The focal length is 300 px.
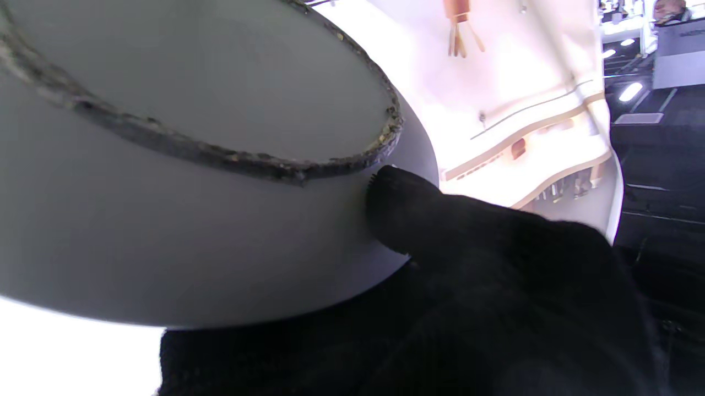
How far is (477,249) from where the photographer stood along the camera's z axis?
7.6cm

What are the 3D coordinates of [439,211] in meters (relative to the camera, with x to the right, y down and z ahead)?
(0.024, 0.004, 0.086)

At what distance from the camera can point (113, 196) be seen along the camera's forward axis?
0.239 feet

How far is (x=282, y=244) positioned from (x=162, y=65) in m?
0.076

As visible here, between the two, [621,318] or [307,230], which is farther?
[307,230]

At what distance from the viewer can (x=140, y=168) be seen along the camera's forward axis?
7.7cm

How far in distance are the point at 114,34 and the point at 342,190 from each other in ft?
0.311

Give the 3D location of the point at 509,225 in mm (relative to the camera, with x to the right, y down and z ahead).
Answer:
(39, 8, 76)

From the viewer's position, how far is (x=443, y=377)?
0.060m

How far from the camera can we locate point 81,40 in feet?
0.309

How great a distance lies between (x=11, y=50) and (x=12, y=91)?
0.044 ft

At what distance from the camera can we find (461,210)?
0.275ft

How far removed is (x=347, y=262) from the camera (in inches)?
3.73

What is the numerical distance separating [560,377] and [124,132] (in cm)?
11.3

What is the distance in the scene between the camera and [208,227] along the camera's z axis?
79mm

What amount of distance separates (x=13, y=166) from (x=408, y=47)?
63.9cm

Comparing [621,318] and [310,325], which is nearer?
[621,318]

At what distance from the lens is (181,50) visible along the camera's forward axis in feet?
0.367

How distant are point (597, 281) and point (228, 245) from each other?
0.087m

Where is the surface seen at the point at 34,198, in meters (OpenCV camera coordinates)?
(-0.073, 0.001, 0.067)
